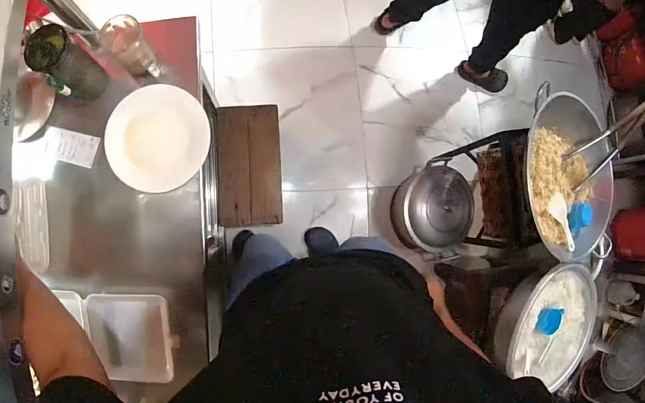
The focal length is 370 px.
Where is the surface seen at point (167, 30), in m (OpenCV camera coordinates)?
(-0.427, -0.498, 0.919)

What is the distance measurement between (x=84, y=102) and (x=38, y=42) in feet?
0.63

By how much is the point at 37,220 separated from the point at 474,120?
5.597ft

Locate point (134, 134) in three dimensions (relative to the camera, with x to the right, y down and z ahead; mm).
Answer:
(-337, -120, 597)

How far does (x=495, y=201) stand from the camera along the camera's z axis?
1.20m

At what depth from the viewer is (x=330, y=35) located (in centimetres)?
146.7

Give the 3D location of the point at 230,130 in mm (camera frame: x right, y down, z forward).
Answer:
(-287, -224, 1129)

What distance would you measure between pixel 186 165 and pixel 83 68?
28.3 cm

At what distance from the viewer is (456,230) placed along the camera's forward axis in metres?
1.34

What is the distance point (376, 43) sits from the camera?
1520mm

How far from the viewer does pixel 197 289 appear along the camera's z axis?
2.106 feet

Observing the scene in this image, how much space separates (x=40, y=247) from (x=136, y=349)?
10.91 inches

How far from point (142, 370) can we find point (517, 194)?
1.13 m

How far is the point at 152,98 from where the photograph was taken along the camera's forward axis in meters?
0.59

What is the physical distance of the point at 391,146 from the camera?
1550mm

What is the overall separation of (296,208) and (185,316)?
885 mm

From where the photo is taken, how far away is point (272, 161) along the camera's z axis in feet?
3.83

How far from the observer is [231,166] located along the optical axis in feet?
3.73
